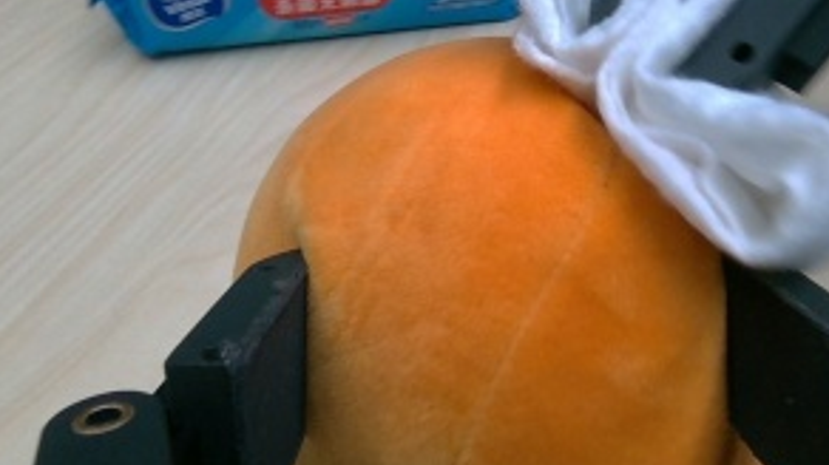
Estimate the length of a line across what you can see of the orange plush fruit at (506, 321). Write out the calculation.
True span ≈ 5.6 cm
Edges: (309, 346), (723, 294)
Span in the image = √((723 − 309)² + (346 − 294)²) = 417 px
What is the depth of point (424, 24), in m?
0.303
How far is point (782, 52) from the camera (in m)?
0.090
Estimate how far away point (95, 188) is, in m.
0.242
